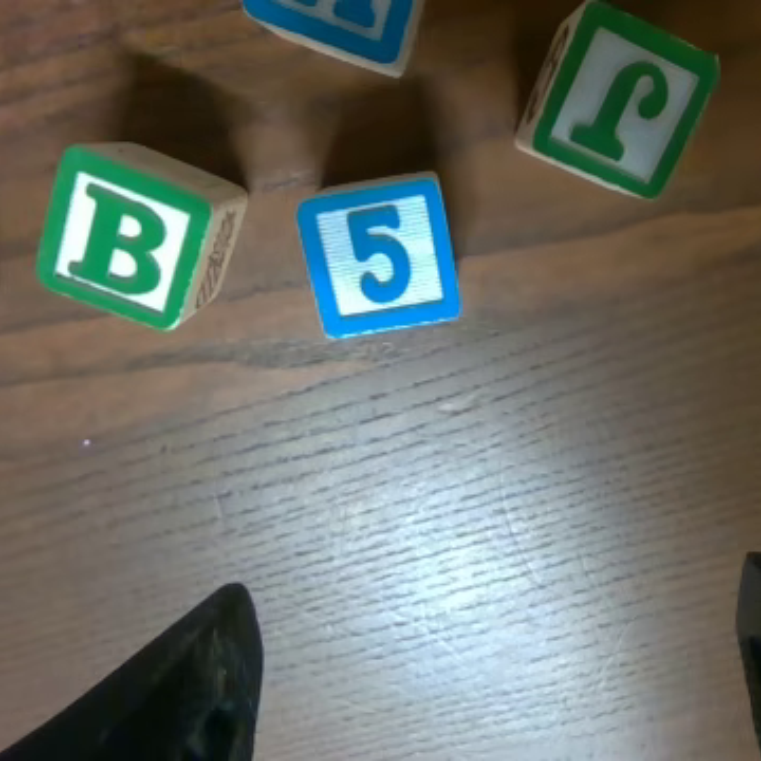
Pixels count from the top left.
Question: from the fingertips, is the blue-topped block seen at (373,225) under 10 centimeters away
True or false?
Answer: True

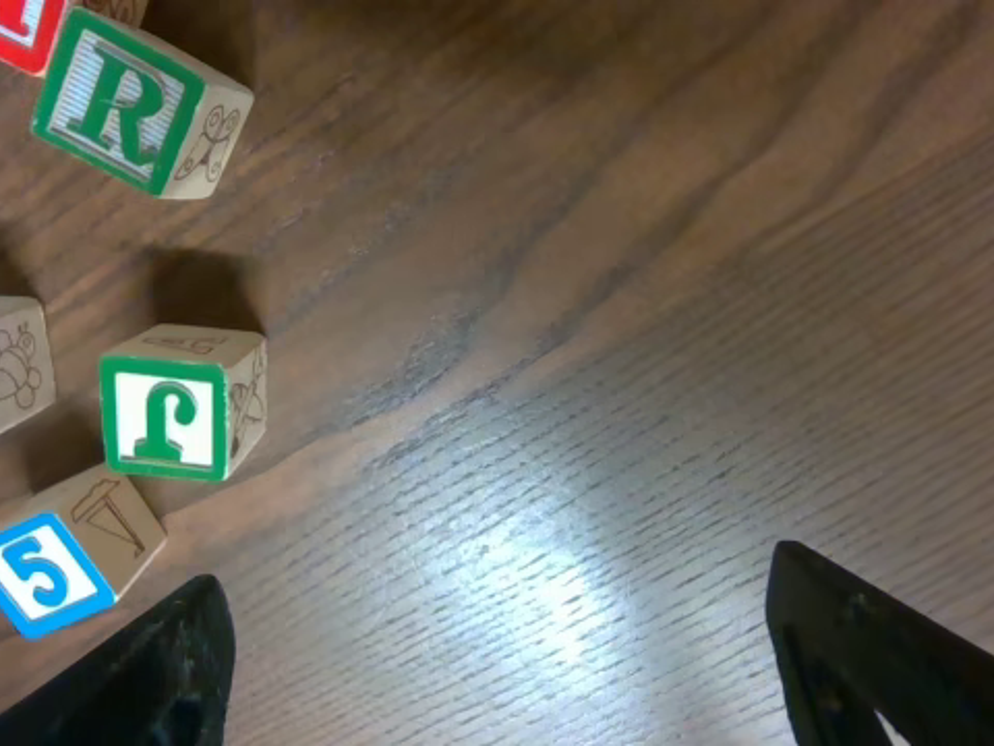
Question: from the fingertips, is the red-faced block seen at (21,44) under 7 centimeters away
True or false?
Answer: False

